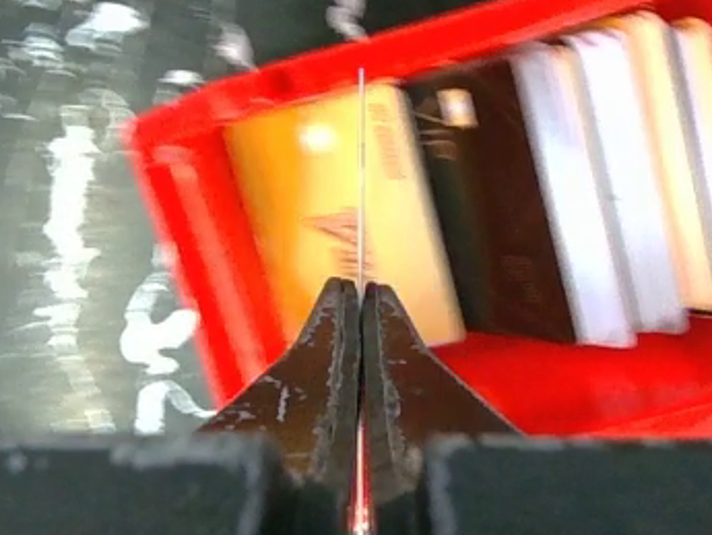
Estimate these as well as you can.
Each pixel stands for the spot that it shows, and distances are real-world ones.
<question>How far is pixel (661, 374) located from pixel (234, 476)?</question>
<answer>21.0 cm</answer>
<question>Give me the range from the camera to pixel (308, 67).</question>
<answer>19.4 cm</answer>
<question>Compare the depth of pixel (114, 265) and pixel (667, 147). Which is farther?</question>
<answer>Pixel (114, 265)</answer>
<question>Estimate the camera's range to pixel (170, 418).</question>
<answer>29.5 cm</answer>
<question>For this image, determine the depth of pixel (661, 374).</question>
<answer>22.5 cm</answer>
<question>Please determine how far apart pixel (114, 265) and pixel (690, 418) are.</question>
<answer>18.9 cm</answer>
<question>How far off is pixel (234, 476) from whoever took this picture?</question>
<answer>3.5 cm</answer>
